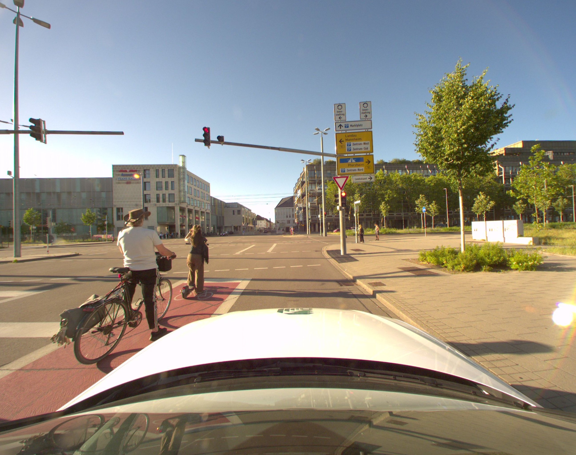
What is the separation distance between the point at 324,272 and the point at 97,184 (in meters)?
77.9

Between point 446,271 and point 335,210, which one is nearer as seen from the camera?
point 446,271

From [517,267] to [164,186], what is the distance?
233ft

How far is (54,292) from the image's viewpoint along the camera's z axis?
209 inches

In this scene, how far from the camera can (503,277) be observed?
522cm

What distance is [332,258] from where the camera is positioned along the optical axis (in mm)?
10182

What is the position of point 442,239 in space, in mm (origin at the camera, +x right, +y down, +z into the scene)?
(12245, 1060, 17525)

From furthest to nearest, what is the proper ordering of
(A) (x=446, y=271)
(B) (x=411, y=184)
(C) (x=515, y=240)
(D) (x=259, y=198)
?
(B) (x=411, y=184) → (D) (x=259, y=198) → (C) (x=515, y=240) → (A) (x=446, y=271)

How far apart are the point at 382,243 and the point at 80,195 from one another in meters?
79.0

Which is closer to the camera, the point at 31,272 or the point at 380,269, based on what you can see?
the point at 380,269

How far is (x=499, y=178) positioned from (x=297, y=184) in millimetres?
65679

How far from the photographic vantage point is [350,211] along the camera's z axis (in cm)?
6213

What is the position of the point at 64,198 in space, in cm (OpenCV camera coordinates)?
(-6282, -755, 5939)

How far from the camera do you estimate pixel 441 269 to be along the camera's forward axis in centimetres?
656

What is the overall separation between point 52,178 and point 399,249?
285 feet

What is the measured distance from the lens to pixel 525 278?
5008mm

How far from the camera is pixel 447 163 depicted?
7370 mm

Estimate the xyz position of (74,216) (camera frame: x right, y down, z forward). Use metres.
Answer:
(-60.02, -2.72, 59.46)

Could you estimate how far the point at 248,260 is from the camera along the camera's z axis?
33.0 ft

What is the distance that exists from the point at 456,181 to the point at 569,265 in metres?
3.57

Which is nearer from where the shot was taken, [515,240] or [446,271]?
[446,271]

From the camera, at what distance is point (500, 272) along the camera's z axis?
578 cm

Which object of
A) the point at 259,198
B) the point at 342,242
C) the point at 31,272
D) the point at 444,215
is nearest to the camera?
the point at 31,272
